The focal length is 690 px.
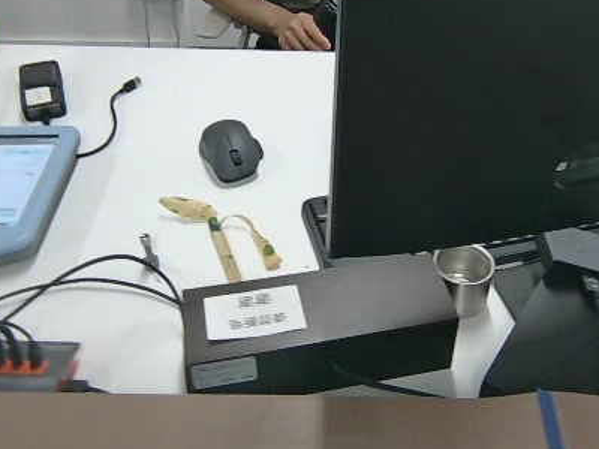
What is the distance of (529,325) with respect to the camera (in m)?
0.605

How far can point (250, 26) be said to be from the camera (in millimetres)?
1373

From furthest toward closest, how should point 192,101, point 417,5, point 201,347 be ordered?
point 192,101 > point 201,347 > point 417,5

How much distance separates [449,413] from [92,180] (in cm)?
53.6

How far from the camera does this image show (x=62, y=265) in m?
0.733

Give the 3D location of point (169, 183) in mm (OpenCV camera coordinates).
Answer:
(-152, -49, 830)

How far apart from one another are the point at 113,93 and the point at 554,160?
67.0cm

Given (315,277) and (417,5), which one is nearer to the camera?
(417,5)

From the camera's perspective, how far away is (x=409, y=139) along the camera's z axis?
463 mm

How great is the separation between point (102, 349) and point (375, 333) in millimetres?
254

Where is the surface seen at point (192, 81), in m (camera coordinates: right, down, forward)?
(-0.154, -0.207, 1.002)

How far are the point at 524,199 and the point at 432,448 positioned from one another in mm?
200

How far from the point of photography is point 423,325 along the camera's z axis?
576 mm

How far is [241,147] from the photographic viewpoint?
0.831 m

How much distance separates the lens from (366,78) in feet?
1.385

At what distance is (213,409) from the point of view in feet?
1.570

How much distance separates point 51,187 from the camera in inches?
30.62

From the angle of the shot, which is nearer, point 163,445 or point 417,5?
point 417,5

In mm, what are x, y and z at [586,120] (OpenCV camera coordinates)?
(205, -74, 478)

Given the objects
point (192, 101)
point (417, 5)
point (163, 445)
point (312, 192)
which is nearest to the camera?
point (417, 5)

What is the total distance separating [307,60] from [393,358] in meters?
0.581

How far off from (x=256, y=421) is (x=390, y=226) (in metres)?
0.168

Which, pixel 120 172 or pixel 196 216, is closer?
pixel 196 216
